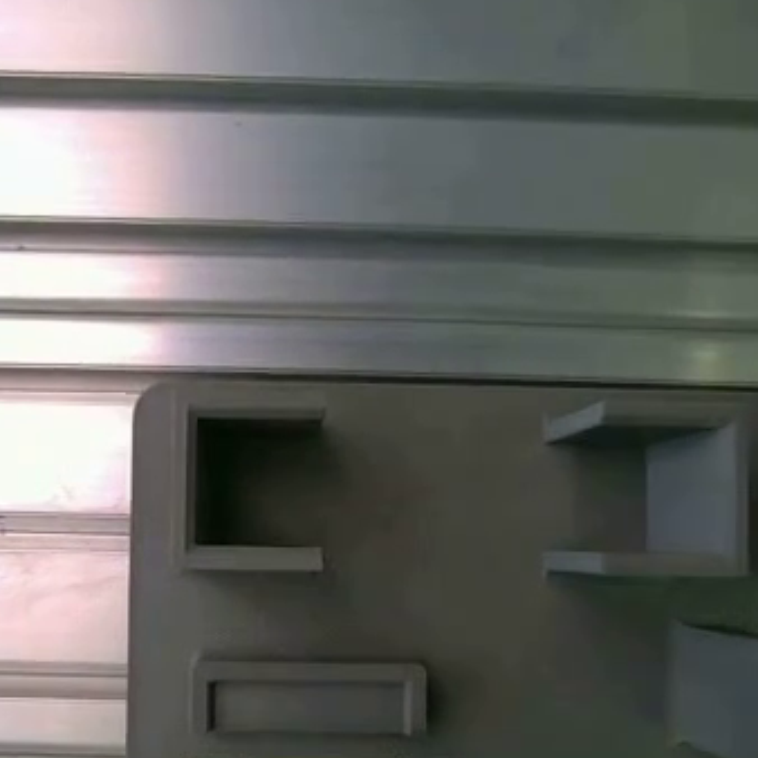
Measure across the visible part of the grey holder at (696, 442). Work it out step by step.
True size ≈ 3.8 cm
Edges: (645, 400), (645, 575)
Size in the image = 575 - 400 = 175 px
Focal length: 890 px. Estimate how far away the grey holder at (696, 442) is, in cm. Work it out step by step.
Distance = focal length * true size / size in the image = 890 * 3.8 / 175 = 19.3 cm
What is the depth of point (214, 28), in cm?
24.1
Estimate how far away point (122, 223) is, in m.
0.240
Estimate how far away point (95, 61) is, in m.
0.240
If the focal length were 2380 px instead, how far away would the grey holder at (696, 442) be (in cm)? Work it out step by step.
Distance = focal length * true size / size in the image = 2380 * 3.8 / 175 = 51.7 cm
